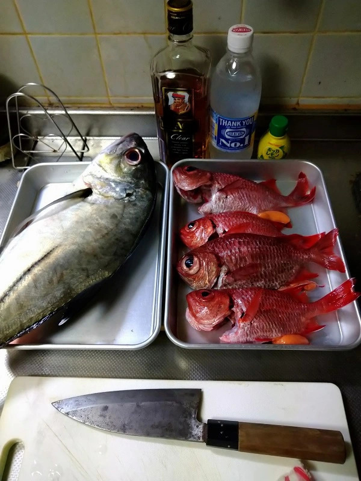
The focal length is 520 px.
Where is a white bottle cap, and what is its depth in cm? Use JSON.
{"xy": [240, 38], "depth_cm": 58.9}
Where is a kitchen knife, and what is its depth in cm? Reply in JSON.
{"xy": [187, 425], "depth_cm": 53.2}
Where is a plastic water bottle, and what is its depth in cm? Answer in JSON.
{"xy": [235, 98], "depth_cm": 67.3}
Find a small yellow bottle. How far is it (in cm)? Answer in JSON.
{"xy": [275, 140], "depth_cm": 68.7}
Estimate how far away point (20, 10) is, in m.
0.636
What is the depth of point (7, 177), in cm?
75.0
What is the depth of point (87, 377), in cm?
57.5
